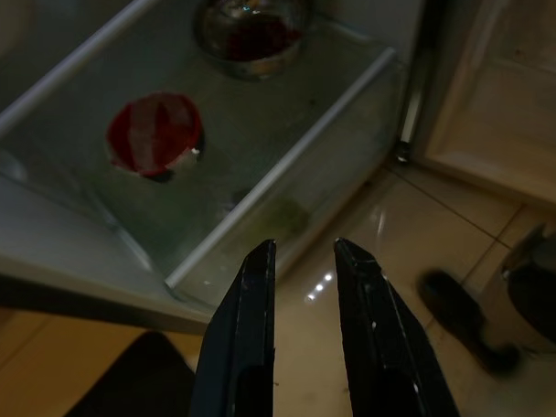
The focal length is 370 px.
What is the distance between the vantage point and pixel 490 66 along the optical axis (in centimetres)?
49.0

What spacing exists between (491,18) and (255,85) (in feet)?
1.046

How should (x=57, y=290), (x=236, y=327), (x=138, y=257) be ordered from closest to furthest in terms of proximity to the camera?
(x=236, y=327) → (x=57, y=290) → (x=138, y=257)

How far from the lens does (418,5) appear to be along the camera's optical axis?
1.593ft

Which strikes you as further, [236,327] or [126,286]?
[126,286]

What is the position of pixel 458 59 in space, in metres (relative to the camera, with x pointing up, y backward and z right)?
(0.201, -0.500, 0.244)

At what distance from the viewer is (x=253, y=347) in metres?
0.070

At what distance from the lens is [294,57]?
55.0 cm

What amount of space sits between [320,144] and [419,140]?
26.1cm

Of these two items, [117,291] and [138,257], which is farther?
[138,257]

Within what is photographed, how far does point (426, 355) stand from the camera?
70 millimetres

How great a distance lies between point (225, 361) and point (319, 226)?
26.24 inches

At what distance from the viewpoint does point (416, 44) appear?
52.9cm

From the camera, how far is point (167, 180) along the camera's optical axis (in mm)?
503

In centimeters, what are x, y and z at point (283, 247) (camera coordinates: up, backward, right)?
(-6.8, -65.6, 1.0)

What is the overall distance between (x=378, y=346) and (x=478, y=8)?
1.637 feet

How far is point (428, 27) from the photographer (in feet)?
1.639
